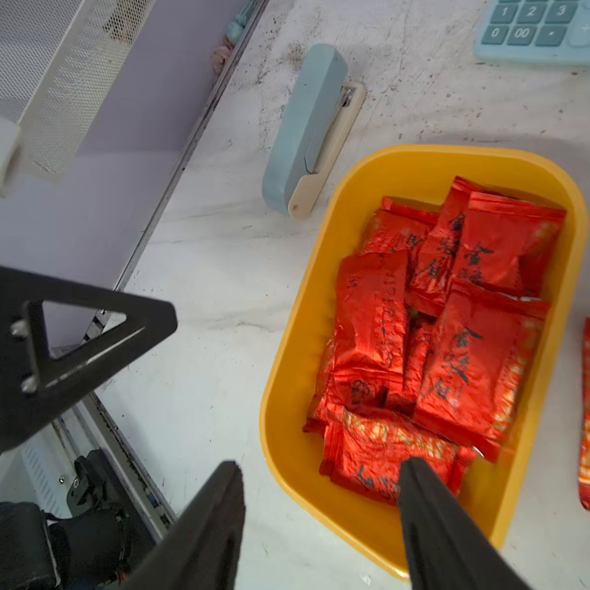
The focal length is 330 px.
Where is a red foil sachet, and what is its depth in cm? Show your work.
Pixel: (371, 439)
Opposite edges: (377, 499), (410, 420)
Span in the image = √((410 - 377)² + (499 - 420)²) = 86 px
Real span ≈ 5.8 cm
Distance from the camera = focal length × real span / span in the image = 330 × 5.8 / 86 = 22.3 cm
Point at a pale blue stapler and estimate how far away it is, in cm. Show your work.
Pixel: (325, 103)
Opposite edges: (281, 120), (343, 143)
Span in the image = √((343 - 281)² + (143 - 120)²) = 66 px
Real span ≈ 6.7 cm
Distance from the camera = focal length × real span / span in the image = 330 × 6.7 / 66 = 33.5 cm
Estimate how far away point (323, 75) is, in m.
0.30
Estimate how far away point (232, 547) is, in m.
0.08
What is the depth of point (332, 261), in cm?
27.1
